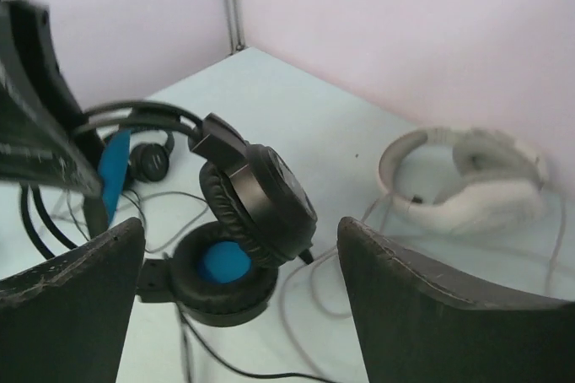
**Left of the end effector or right of it, where's the ear cup seen at (x=218, y=193)?
a: left
b: right**
a

